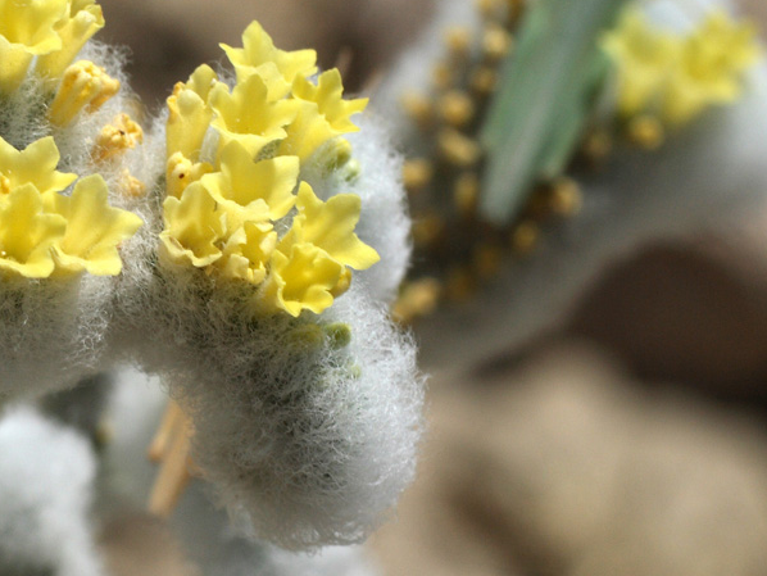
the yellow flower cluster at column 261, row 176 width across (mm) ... 13
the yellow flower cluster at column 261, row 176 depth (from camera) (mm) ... 121
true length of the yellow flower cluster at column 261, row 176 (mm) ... 19
